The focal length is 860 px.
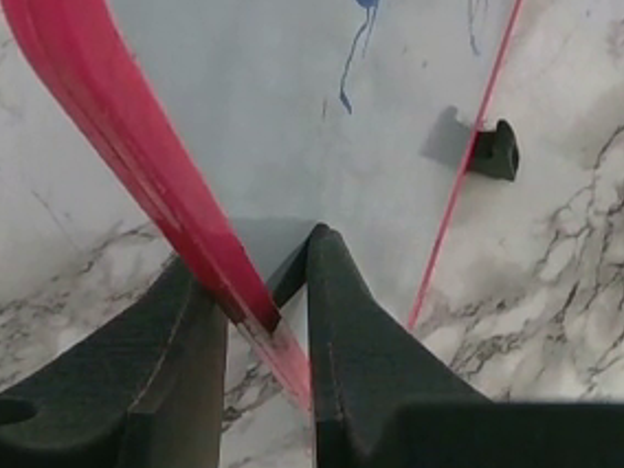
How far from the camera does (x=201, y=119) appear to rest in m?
0.100

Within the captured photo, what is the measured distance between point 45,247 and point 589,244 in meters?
0.227

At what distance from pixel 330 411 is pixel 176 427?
0.55 inches

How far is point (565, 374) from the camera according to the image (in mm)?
361

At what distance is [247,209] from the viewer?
124 mm

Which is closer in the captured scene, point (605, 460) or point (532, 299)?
point (605, 460)

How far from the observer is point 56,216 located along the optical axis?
32.7 cm

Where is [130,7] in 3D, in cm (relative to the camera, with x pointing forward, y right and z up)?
(7.8, -1.7, 2.1)

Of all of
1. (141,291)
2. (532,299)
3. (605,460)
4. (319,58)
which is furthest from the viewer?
(532,299)

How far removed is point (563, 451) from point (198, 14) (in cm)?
6.9

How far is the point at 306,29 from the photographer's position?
0.126 metres

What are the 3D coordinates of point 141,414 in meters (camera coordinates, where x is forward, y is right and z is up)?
(0.074, -0.014, -0.015)

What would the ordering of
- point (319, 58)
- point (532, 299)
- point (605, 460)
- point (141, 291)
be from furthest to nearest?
point (532, 299) → point (141, 291) → point (319, 58) → point (605, 460)

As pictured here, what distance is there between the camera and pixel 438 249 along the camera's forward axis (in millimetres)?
357

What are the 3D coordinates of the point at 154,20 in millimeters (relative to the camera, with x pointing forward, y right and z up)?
(83, -15, 21)

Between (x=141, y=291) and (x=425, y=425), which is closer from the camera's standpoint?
(x=425, y=425)

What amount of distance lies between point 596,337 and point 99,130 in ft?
1.057

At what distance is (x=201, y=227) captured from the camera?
10.5 cm

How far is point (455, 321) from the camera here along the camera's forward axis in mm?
355

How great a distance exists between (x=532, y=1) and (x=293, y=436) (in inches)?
8.94

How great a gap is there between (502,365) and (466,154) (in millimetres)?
86

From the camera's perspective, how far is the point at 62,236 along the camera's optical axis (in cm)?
32.6
